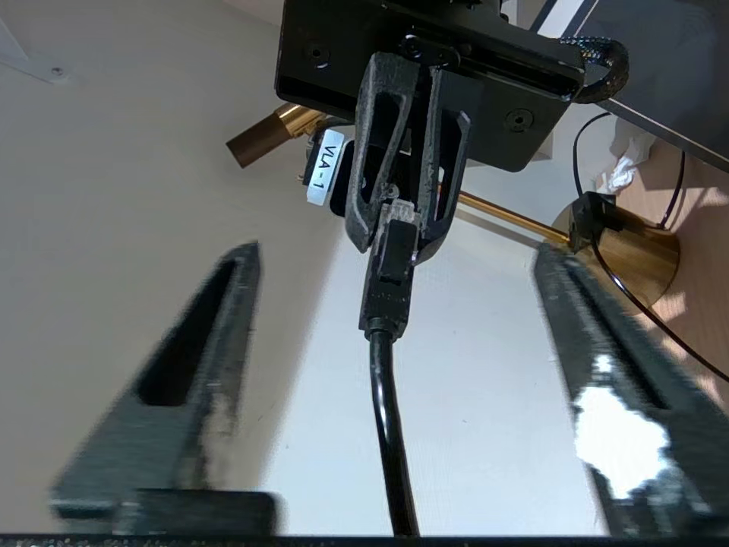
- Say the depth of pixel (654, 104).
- 48.3 centimetres or so.
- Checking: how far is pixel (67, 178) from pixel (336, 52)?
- About 38.2 centimetres, straight-line.
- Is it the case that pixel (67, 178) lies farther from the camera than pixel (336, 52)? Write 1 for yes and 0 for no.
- 1
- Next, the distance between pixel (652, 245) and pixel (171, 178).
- Roughly 54.0 centimetres.
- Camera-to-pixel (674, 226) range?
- I'd estimate 60.8 centimetres.
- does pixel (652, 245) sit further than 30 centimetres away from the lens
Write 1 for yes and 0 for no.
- 1
